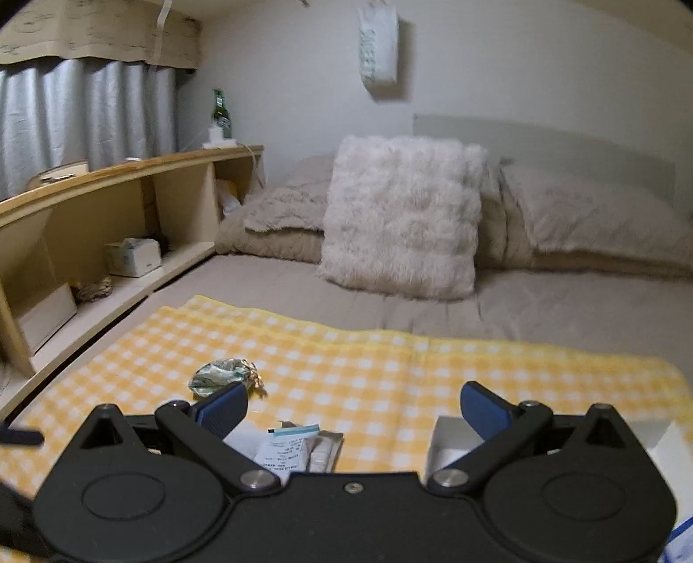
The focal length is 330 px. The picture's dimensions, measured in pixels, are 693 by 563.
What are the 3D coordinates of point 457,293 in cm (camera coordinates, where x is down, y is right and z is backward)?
(2.2, 22.5, -64.1)

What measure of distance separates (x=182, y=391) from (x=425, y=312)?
44.6 centimetres

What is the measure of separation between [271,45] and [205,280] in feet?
3.02

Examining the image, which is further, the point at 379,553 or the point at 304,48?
the point at 304,48

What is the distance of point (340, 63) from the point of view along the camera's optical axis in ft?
3.23

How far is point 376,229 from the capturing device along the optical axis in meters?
0.68

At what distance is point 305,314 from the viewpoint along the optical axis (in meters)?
0.63

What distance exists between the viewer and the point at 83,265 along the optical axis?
0.67m

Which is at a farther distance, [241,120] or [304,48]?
[241,120]

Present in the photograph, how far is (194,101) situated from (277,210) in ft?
2.56

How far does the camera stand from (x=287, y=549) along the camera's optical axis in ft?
0.12

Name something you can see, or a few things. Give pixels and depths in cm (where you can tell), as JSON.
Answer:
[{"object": "pouch", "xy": [221, 376]}, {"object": "green bottle", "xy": [221, 113], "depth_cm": 107.7}, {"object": "tissue box", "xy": [135, 256], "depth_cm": 69.8}, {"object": "packet", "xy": [292, 447], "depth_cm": 31.0}]

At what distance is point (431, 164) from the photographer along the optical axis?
66.2 centimetres

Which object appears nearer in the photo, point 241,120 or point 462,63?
point 462,63

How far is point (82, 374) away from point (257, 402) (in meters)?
0.32

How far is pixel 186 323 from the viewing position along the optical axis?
0.57 meters

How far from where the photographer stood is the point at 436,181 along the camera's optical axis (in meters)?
0.65

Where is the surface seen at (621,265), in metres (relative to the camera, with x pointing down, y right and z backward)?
(-0.060, 0.761, -0.678)
